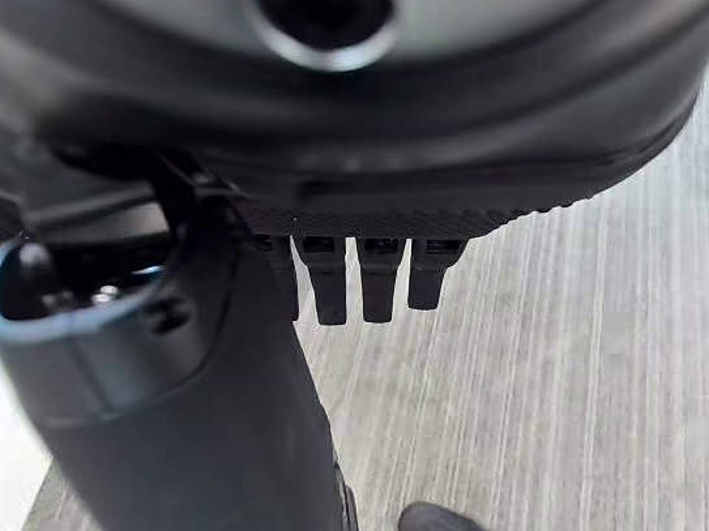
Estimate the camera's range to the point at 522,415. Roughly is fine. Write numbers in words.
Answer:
fifty-four centimetres
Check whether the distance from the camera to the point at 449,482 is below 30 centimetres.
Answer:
no
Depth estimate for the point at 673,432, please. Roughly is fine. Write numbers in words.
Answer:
forty-eight centimetres
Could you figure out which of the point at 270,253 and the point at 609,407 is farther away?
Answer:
the point at 609,407
